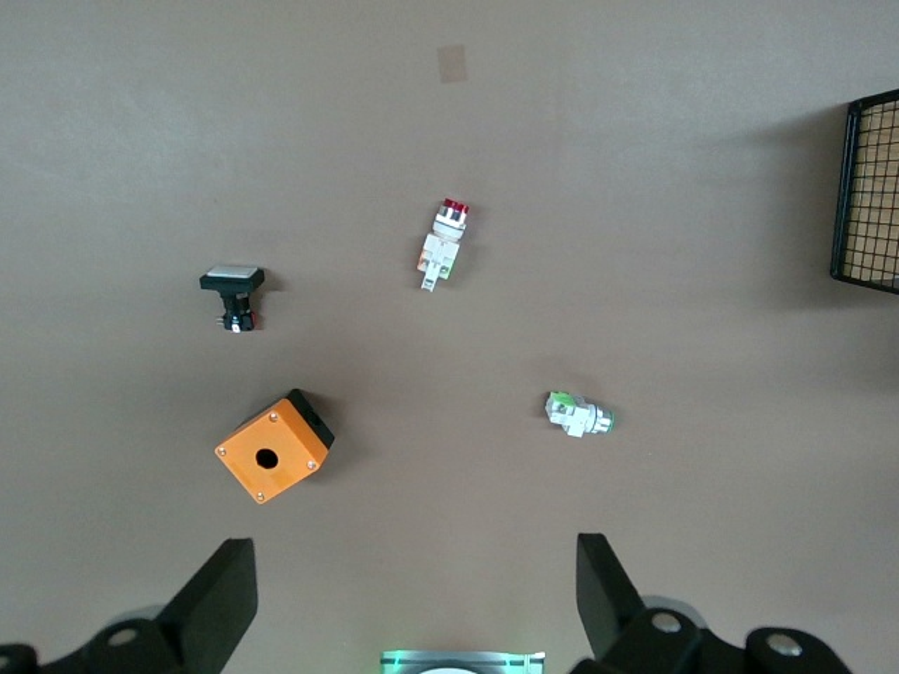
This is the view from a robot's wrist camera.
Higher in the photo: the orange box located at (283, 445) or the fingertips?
the orange box located at (283, 445)
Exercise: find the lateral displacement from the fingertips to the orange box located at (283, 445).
15.2 cm left
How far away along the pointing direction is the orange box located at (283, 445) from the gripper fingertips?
34.4 cm
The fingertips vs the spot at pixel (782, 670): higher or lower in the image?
higher
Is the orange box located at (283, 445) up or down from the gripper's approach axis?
down
